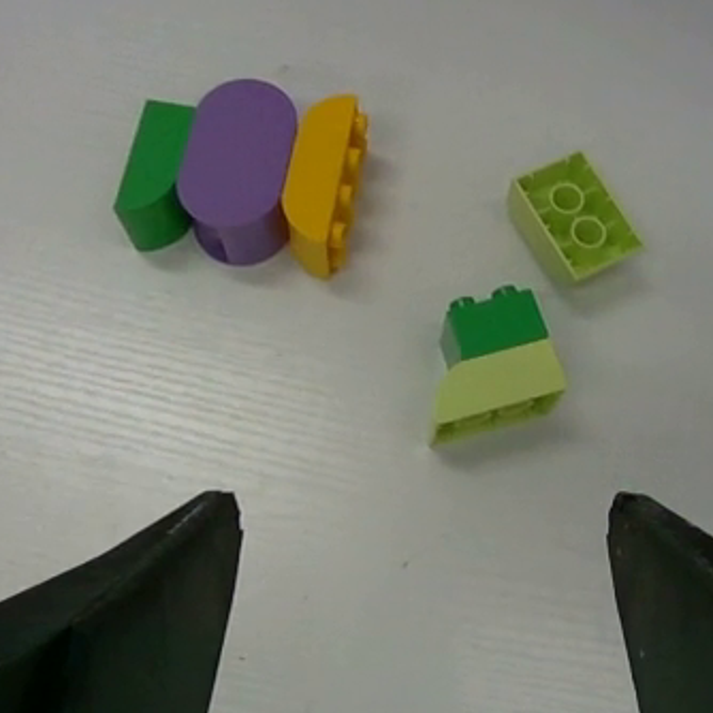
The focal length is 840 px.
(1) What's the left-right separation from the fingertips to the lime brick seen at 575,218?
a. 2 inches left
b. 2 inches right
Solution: b.
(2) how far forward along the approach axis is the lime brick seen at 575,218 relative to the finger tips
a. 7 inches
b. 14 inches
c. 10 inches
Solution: a.
